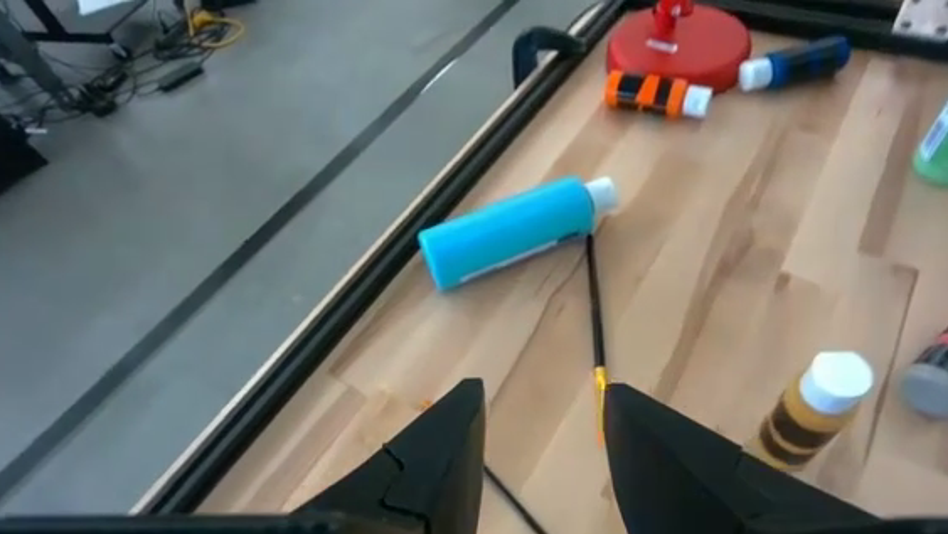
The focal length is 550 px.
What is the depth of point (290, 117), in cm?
208.7
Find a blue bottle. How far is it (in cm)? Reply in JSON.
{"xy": [548, 216], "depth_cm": 42.6}
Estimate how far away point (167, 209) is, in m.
1.86
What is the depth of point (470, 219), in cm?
42.5
